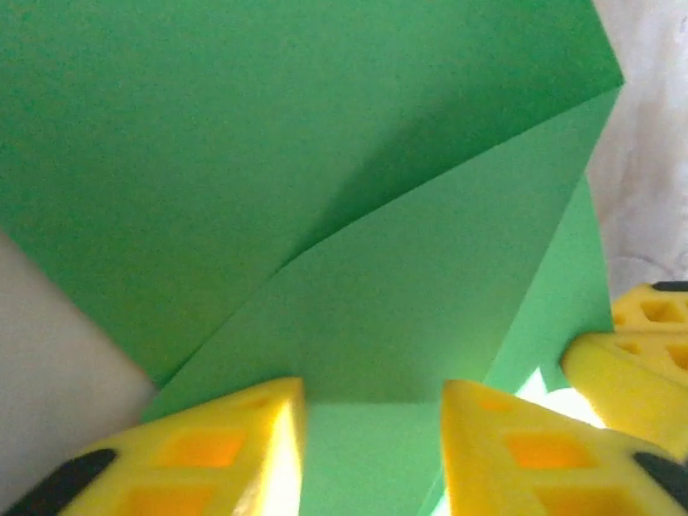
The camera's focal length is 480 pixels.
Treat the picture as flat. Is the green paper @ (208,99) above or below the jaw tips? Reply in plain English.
In the picture, the green paper @ (208,99) is above the jaw tips.
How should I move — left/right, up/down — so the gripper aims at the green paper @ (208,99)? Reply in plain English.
Just 24 mm to the left and 58 mm up.
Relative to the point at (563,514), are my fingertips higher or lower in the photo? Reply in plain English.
In the photo, the fingertips appear higher than the point at (563,514).
